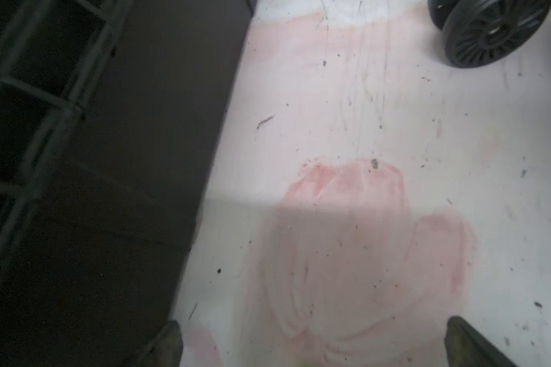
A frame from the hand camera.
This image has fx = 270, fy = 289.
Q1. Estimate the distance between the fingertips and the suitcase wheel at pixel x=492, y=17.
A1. 17.2 centimeters.

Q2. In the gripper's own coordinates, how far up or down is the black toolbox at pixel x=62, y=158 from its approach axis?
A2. Up 5.6 centimeters.

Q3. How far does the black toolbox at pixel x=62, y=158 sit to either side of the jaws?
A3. Left 8.2 centimeters.

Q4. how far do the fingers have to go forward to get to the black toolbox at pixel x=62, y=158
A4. 1.8 centimeters.

